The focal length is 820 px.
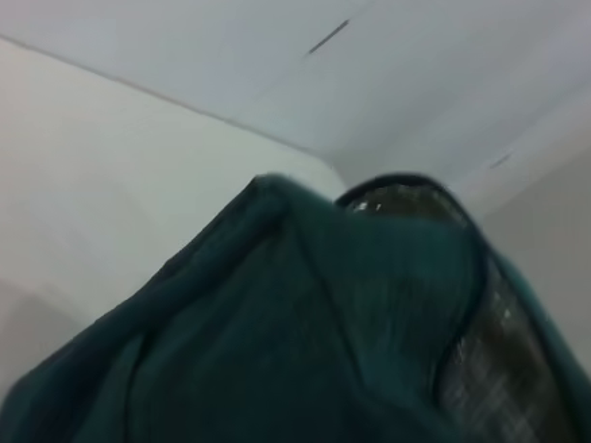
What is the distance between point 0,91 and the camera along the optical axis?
0.50 m

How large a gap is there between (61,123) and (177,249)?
0.366ft

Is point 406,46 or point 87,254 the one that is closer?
point 87,254

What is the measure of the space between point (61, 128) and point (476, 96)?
68.2 centimetres

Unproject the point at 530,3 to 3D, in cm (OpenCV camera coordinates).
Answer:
(25.4, -23.5, 91.2)

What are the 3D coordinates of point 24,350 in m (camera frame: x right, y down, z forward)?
(-0.126, 0.060, 0.379)

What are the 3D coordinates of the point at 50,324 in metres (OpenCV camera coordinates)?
(-0.121, 0.051, 0.405)

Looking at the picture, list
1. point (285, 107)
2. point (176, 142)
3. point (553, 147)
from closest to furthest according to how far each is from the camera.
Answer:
point (176, 142) < point (285, 107) < point (553, 147)

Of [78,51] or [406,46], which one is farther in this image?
[406,46]

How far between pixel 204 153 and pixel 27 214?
270 mm

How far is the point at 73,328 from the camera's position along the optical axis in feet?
1.37

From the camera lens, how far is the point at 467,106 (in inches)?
43.13

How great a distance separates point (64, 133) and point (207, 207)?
144mm

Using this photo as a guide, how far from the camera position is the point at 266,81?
2.482ft

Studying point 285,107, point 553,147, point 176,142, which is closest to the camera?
point 176,142

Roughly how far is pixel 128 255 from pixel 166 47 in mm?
199

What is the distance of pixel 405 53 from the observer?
0.86 m

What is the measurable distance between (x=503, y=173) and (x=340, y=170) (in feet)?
1.93

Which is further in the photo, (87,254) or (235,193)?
(235,193)

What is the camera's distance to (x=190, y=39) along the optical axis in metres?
0.64

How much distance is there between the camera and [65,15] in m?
0.54

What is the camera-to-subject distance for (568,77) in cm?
122.4

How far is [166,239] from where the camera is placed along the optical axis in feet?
1.82
